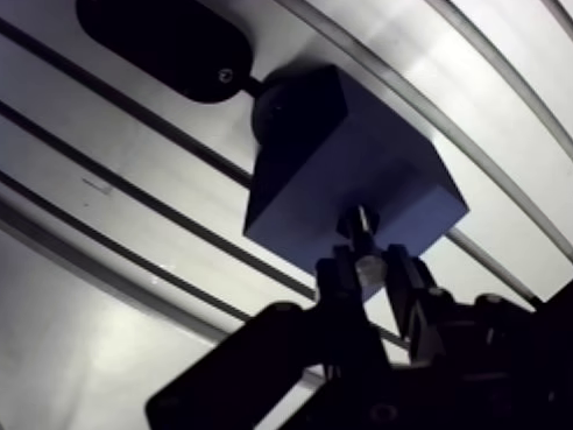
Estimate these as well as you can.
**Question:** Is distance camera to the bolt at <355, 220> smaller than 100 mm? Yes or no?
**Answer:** No

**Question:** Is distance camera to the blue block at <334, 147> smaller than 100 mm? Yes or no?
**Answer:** No

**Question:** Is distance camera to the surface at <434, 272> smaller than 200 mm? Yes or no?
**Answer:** No

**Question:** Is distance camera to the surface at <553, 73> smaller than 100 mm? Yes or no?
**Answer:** No

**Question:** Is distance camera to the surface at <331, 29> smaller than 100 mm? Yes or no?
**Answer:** No

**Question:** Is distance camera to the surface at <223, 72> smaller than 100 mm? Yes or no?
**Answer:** No

